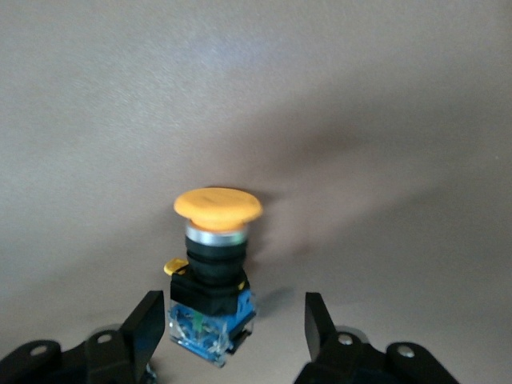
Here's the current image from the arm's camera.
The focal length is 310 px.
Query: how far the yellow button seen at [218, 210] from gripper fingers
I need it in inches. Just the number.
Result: 2.3
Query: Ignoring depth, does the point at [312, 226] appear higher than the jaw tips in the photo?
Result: yes
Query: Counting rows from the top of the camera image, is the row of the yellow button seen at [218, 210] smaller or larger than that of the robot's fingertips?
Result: smaller
